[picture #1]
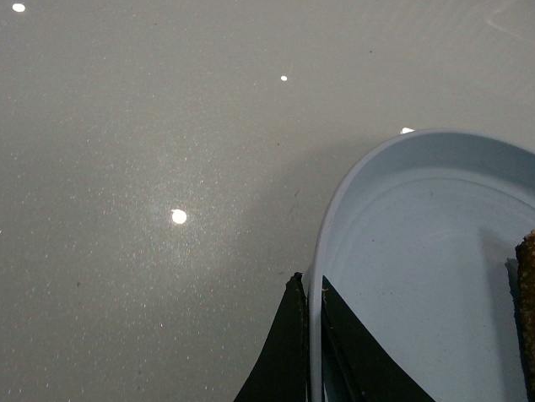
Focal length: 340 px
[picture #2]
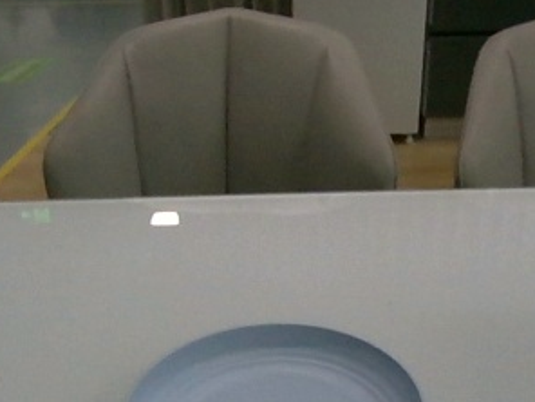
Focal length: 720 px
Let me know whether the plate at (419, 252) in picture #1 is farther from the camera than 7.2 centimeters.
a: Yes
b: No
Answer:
a: Yes
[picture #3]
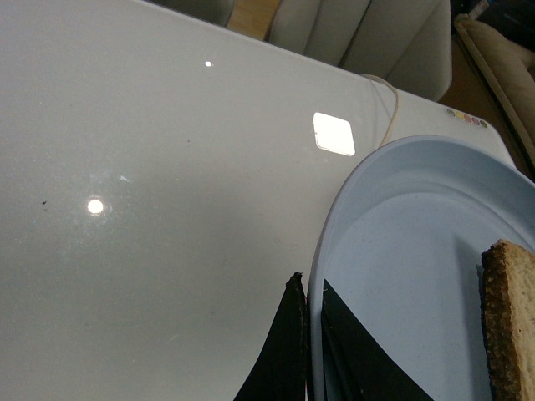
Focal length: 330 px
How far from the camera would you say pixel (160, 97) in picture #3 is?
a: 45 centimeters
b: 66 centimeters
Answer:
a: 45 centimeters
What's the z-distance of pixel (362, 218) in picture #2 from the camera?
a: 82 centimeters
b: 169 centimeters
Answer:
a: 82 centimeters
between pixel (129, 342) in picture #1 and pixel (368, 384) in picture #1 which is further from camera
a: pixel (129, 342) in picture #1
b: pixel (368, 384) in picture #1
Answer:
a: pixel (129, 342) in picture #1
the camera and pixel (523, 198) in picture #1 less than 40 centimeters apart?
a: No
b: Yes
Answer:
b: Yes
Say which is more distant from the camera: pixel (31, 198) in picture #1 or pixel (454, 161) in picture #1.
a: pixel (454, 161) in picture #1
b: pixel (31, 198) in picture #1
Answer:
a: pixel (454, 161) in picture #1
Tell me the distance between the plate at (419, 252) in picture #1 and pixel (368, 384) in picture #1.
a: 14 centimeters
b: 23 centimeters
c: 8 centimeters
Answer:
c: 8 centimeters
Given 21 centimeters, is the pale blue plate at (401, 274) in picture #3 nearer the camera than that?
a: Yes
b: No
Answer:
a: Yes
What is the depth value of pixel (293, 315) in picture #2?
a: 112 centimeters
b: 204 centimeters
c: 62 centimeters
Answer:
c: 62 centimeters
